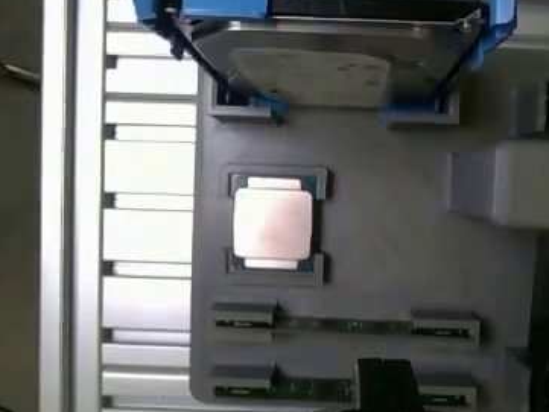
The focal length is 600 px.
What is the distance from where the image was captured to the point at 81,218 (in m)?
0.361

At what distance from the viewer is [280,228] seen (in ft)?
1.064

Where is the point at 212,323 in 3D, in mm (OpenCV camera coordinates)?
(-33, 62, 324)

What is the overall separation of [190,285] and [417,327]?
0.130 meters

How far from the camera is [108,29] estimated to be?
355mm

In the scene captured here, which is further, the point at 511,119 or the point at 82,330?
the point at 82,330

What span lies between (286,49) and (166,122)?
0.154 metres

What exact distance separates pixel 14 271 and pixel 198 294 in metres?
1.027

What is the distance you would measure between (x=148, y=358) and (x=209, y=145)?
5.11 inches

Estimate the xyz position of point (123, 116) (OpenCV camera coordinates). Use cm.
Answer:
(-8.6, -5.2, 35.6)

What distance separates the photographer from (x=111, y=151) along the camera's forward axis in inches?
14.06

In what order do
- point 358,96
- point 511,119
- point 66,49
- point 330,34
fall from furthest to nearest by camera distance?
point 66,49 > point 511,119 > point 358,96 > point 330,34

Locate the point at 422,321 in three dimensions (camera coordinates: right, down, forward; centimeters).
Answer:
(7.8, 6.1, 31.0)

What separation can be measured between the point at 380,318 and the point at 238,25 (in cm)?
19.9

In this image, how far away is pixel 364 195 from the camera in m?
0.332

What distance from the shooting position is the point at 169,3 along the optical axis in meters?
0.191

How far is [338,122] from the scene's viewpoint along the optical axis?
33.2cm

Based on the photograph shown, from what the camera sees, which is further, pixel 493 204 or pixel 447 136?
pixel 447 136

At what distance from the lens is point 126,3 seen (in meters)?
0.354

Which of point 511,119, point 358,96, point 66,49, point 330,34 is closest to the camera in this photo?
point 330,34

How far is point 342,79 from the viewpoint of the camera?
254 millimetres

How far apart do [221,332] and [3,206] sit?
1058 mm

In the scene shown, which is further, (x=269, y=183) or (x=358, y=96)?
(x=269, y=183)
